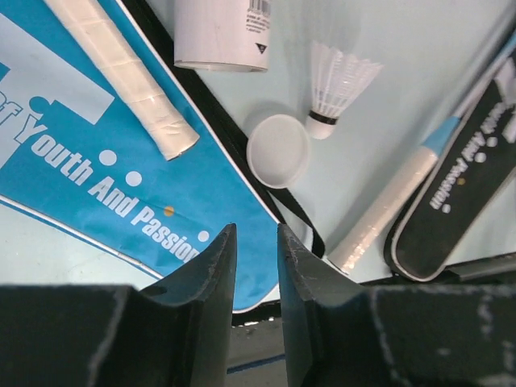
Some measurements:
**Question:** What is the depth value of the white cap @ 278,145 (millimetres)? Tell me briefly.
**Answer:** In this image, the depth of the white cap @ 278,145 is roughly 294 millimetres.

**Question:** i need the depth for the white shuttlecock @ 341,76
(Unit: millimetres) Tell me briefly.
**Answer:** In this image, the depth of the white shuttlecock @ 341,76 is roughly 246 millimetres.

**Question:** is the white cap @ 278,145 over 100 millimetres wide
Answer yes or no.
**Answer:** no

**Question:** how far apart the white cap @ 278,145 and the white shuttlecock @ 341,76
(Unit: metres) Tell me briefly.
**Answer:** The distance separating the white cap @ 278,145 and the white shuttlecock @ 341,76 is roughly 0.082 metres.

